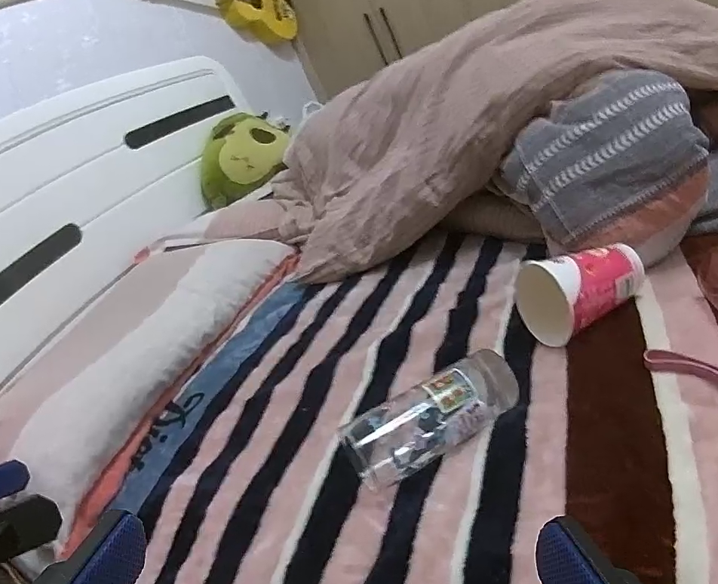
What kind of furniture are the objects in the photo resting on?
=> They are resting on a bed.
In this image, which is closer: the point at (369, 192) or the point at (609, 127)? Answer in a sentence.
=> Pretty sure it's the point at (609, 127).
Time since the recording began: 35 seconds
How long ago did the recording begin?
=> The recording began 35 seconds ago.
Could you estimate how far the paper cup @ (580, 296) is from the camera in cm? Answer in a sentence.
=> The camera is 37.8 cm from the paper cup @ (580, 296).
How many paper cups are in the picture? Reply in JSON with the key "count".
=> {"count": 1}
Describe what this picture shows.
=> A clear container and a pink and white paper cup lie on a striped blanket, with a pillow, a rumpled beige cover and a green plush toy nearby.
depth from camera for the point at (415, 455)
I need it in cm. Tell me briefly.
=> Roughly 33.3 cm from the viewpoint.
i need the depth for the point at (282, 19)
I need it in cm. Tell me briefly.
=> Depth: 193.8 cm.
